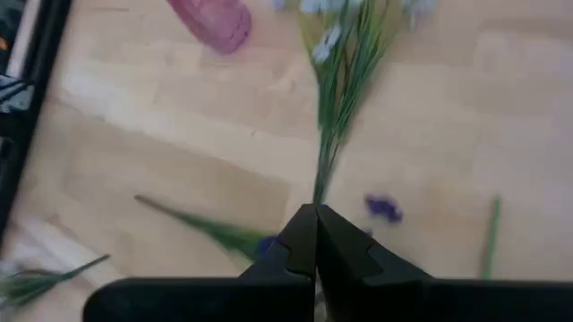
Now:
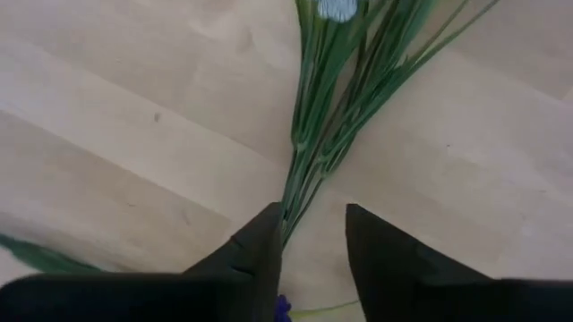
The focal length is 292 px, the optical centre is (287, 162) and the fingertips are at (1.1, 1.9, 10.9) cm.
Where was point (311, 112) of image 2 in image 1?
[325, 109]
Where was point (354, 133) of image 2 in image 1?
[349, 110]
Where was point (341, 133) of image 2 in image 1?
[342, 112]
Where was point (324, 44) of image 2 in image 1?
[323, 73]
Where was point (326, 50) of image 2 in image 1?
[326, 79]
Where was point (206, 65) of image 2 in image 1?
[276, 104]
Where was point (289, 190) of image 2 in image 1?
[321, 154]
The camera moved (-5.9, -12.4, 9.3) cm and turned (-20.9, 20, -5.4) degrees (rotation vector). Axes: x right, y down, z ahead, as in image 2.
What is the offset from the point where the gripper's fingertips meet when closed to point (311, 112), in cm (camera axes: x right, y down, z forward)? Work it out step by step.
Same point in image 1: (325, 109)
Lens distortion: small
With the camera's turn undone = (325, 109) rotated by (20.9, -20, 5.4) degrees = (230, -18)
Parallax in y = -18 − 112 = -130 px
Pixels from centre = -18 − 162 = -180 px
Depth = (focal length × move down − pixels from centre × move ahead) / parallax = (292 × (-12.4) − (-180) × 9.3) / (-130) = (-3620.8 − (-1674)) / (-130) = -1946.8 / (-130) = 15.0 cm
Right of the camera = (x − centre x) × depth / focal length = (311 − 287) × 15.0 / 292 = 1.2 cm
Down from the camera = (y − centre y) × depth / focal length = (112 − 162) × 15.0 / 292 = -2.6 cm
Offset = (right, down, depth) − fingertips = (1.2, -2.6, 15.0) − (1.1, 1.9, 10.9) = (0.1, -4.5, 4.1) cm
Would the fingertips close on that exact spot? no
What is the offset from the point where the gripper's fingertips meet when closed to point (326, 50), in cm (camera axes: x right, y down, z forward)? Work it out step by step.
Same point in image 1: (326, 79)
Lens distortion: small
With the camera's turn undone = (326, 79) rotated by (20.9, -20, 5.4) degrees = (235, -59)
Parallax in y = -59 − 50 = -109 px
Pixels from centre = -59 − 162 = -221 px
Depth = (focal length × move down − pixels from centre × move ahead) / parallax = (292 × (-12.4) − (-221) × 9.3) / (-109) = (-3620.8 − (-2055.3)) / (-109) = -1565.5 / (-109) = 14.4 cm
Right of the camera = (x − centre x) × depth / focal length = (326 − 287) × 14.4 / 292 = 1.9 cm
Down from the camera = (y − centre y) × depth / focal length = (50 − 162) × 14.4 / 292 = -5.5 cm
Offset = (right, down, depth) − fingertips = (1.9, -5.5, 14.4) − (1.1, 1.9, 10.9) = (0.8, -7.4, 3.5) cm
Would the fingertips close on that exact spot? no
